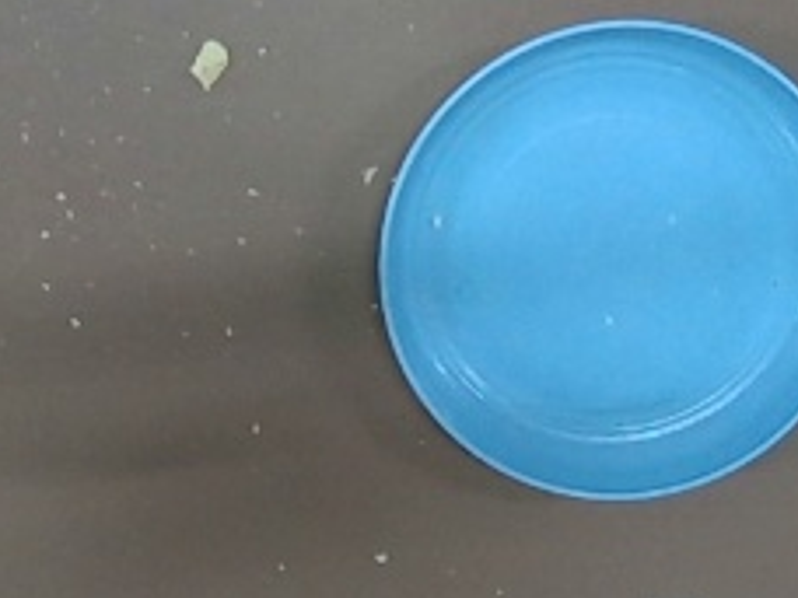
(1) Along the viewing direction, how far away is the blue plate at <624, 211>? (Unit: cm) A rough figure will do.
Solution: 56
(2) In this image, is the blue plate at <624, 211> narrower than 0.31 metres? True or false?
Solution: True
